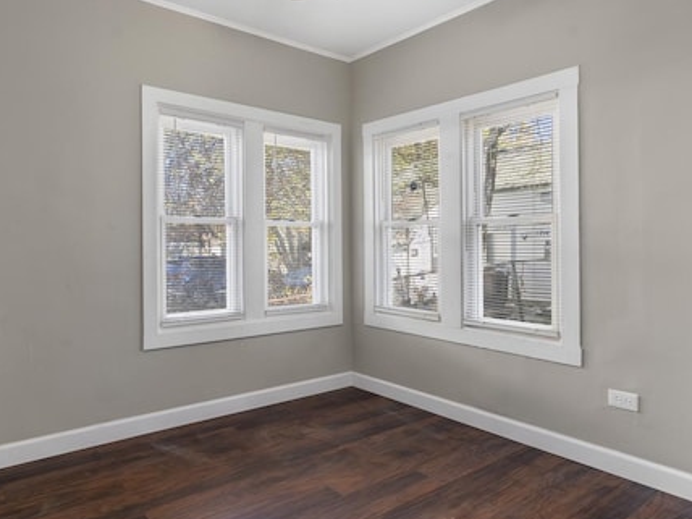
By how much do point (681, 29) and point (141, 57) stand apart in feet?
9.76

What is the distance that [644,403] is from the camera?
278 centimetres

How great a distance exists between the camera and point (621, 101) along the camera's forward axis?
2805mm

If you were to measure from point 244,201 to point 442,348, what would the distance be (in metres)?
1.77

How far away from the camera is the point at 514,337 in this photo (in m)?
3.30

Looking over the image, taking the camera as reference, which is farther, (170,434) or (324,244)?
(324,244)

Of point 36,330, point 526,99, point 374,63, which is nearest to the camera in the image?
point 36,330

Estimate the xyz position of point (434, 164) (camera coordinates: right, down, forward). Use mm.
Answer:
(636, -709, 3795)

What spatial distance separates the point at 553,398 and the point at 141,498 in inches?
91.9

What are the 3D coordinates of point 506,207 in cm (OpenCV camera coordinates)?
(102, -34, 338)

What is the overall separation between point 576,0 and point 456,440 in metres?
2.67

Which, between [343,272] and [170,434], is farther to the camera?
[343,272]

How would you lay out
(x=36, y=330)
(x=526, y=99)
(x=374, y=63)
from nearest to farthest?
(x=36, y=330) < (x=526, y=99) < (x=374, y=63)

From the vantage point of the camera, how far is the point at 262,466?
2.80 metres

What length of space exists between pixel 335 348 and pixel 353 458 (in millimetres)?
1371

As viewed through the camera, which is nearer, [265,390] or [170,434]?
[170,434]

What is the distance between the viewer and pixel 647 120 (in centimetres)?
272

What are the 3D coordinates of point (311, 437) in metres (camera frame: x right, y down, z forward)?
(-0.23, 1.12, 3.23)

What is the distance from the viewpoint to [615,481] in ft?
9.15

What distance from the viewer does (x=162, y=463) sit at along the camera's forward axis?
2.77 meters

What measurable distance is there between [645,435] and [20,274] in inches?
135

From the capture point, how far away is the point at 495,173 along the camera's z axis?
345 centimetres

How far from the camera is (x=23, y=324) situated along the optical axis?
8.71 ft
